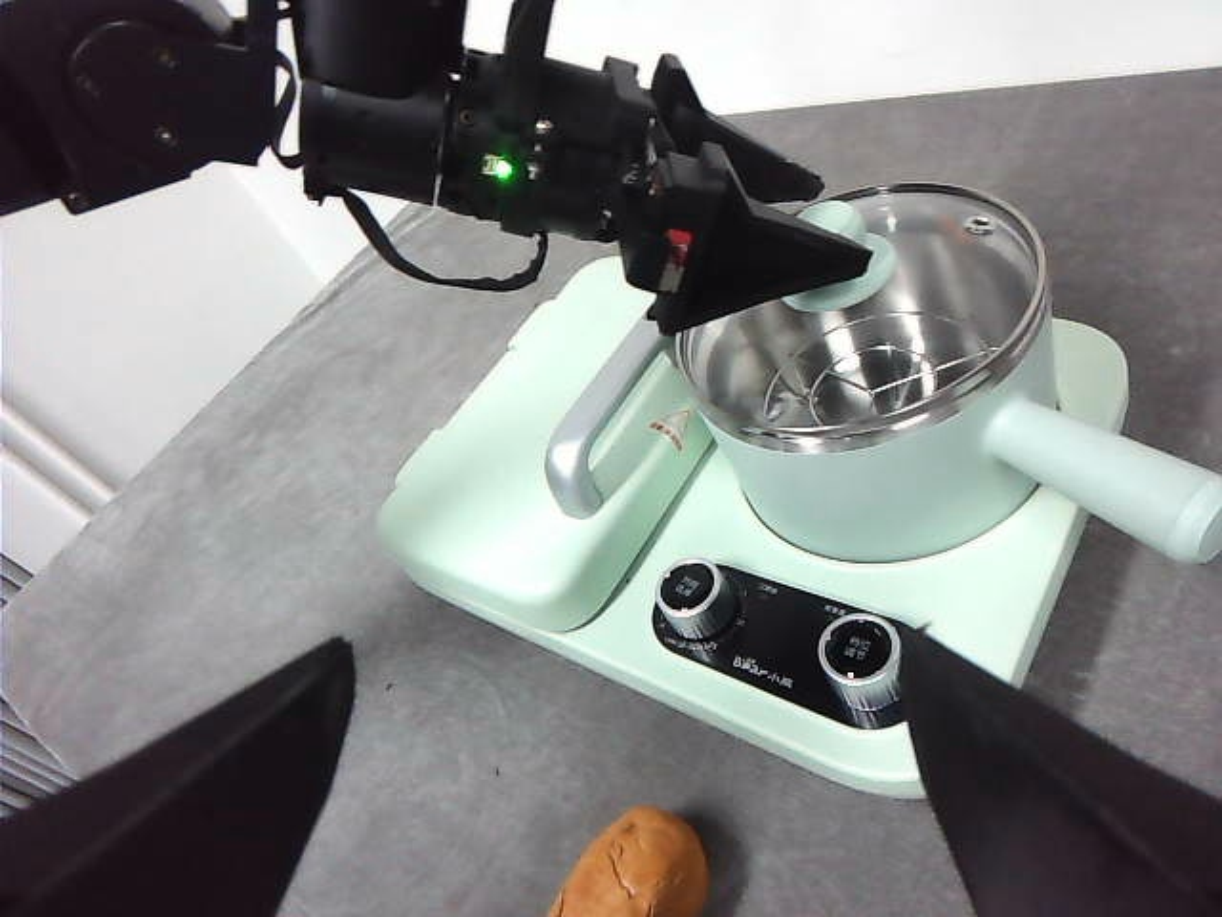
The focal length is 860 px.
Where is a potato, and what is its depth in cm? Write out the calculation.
Position in the image: (642, 868)
Edge pixels: (579, 861), (705, 861)
Size in pixels = 705 - 579 = 126 px
Actual size ≈ 5.3 cm
Distance = focal length · actual size / size in pixels = 860 · 5.3 / 126 = 36.2 cm
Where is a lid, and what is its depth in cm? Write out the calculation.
Position in the image: (875, 354)
Edge pixels: (692, 383), (1041, 249)
Size in pixels = √((1041 - 692)² + (383 - 249)²) = 374 px
Actual size ≈ 14.9 cm
Distance = focal length · actual size / size in pixels = 860 · 14.9 / 374 = 34.3 cm
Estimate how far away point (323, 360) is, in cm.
85.8
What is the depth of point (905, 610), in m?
0.368
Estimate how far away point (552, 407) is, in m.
0.503
